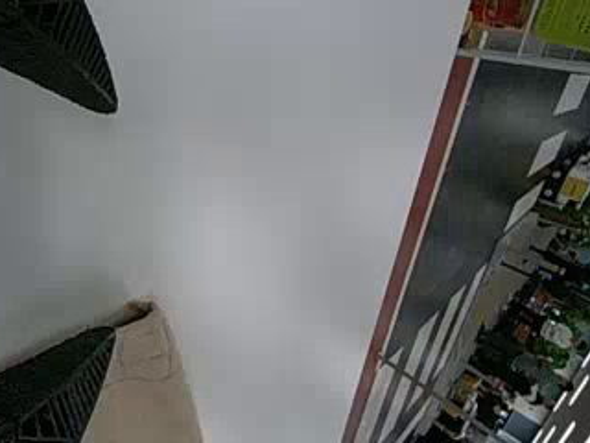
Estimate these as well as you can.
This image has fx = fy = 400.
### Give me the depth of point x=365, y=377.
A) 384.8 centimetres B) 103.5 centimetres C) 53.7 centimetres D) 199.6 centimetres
A

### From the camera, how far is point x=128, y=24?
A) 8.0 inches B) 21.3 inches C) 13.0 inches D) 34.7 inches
A

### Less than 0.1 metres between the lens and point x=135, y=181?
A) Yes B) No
B

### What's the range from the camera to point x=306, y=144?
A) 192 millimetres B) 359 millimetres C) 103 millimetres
B

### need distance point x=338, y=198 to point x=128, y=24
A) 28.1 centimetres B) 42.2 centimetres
A

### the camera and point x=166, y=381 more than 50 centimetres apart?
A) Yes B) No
B

